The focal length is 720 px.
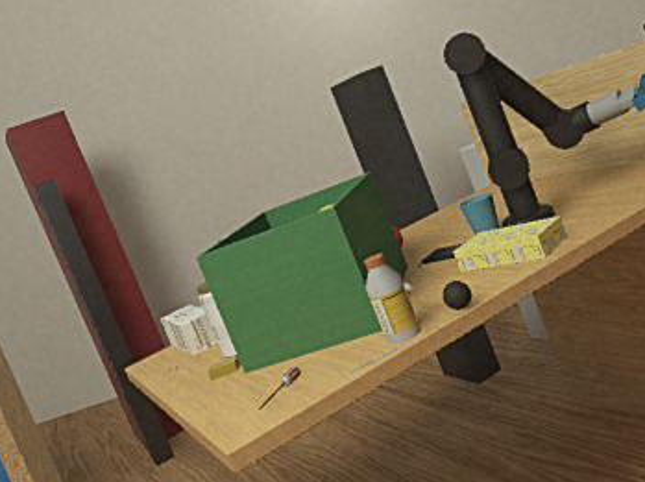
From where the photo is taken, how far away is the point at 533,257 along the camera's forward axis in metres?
1.230

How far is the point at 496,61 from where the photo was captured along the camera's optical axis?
1376 millimetres

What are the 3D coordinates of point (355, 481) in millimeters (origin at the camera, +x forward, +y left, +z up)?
(2276, -103, -741)

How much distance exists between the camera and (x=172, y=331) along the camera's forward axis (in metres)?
1.635

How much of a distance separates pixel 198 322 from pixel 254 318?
34.0 centimetres

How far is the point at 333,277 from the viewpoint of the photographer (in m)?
1.183

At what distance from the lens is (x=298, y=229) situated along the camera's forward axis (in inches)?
46.32

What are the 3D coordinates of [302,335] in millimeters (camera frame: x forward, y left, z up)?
(1221, 34, -158)

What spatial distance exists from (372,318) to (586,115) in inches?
24.84

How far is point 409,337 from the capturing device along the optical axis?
109.4 centimetres

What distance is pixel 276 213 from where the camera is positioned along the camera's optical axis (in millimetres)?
1575

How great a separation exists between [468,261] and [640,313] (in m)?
0.769

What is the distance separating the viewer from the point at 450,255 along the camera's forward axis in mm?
1459

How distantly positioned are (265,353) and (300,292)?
130mm

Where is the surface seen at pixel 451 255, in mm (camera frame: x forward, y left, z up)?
(1456, -262, -29)

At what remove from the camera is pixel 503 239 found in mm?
1276
